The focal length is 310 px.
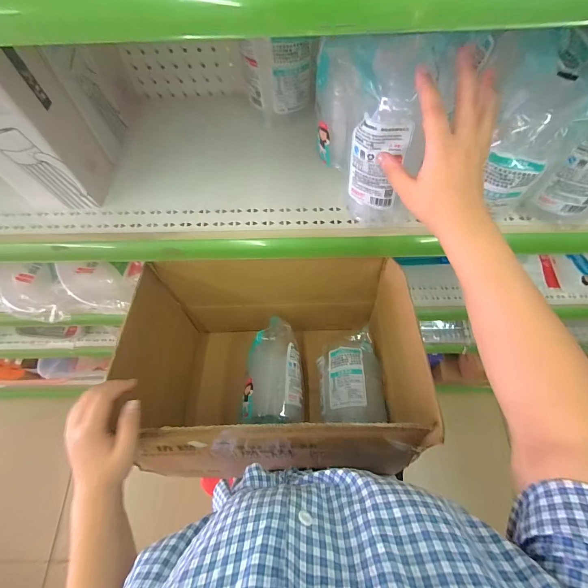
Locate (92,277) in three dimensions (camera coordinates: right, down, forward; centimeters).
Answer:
(-45.0, -3.7, 69.3)

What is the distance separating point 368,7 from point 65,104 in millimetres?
478

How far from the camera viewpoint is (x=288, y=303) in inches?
24.84

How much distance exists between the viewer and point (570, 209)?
0.40 metres

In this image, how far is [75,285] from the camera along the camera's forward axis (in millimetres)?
672

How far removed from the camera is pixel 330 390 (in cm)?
55.7

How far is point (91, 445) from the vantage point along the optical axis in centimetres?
31.3

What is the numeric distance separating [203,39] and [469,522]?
0.74m

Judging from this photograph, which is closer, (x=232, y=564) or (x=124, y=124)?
(x=232, y=564)

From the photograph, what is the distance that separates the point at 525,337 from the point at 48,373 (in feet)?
4.82

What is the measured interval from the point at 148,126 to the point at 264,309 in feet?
1.33

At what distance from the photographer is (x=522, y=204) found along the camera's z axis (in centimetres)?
43.4

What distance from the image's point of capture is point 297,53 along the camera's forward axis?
453 mm

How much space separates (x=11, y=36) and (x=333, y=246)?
482mm

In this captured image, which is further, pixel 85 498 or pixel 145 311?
pixel 145 311

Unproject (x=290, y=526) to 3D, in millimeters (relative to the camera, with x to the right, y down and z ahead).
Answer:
(-3, 181, 242)

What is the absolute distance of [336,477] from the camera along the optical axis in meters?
0.31

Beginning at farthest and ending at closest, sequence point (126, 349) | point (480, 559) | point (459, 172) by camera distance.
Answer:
1. point (126, 349)
2. point (459, 172)
3. point (480, 559)

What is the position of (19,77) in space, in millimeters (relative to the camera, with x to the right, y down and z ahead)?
(-301, -237, 340)

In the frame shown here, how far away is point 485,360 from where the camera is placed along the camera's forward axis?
0.31 meters

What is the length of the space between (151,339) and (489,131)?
1.740ft

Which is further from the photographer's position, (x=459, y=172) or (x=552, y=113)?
(x=552, y=113)

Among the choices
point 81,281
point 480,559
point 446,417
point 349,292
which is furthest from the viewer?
point 446,417
